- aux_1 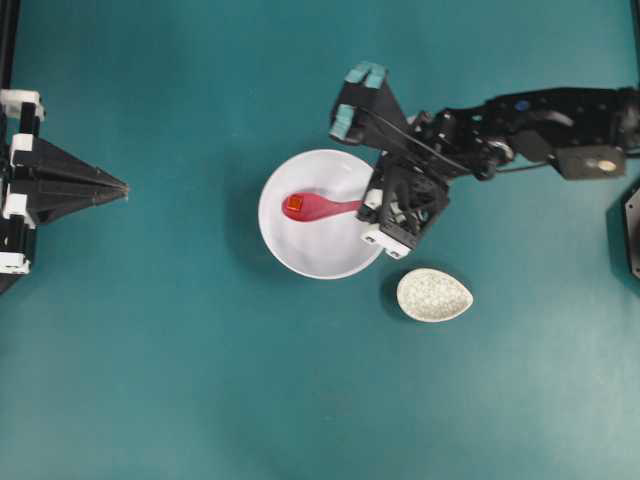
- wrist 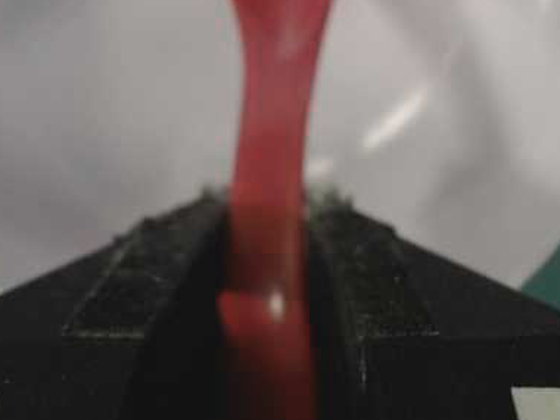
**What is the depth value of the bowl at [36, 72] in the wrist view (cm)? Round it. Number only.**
23

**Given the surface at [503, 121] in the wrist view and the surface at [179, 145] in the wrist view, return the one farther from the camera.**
surface at [179, 145] in the wrist view

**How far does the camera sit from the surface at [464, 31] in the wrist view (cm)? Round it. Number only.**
22

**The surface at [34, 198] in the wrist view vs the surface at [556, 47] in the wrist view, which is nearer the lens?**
surface at [556, 47] in the wrist view

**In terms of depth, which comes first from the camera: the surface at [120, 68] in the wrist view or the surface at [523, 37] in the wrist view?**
surface at [523, 37] in the wrist view

